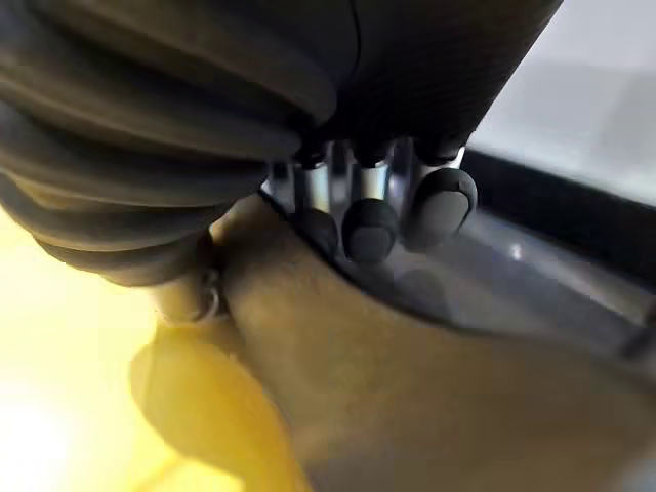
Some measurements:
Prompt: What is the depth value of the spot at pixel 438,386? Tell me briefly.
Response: About 80 mm.

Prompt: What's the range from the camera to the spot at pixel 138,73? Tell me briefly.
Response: Its depth is about 42 mm.

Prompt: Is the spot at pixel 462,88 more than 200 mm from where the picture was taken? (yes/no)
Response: No

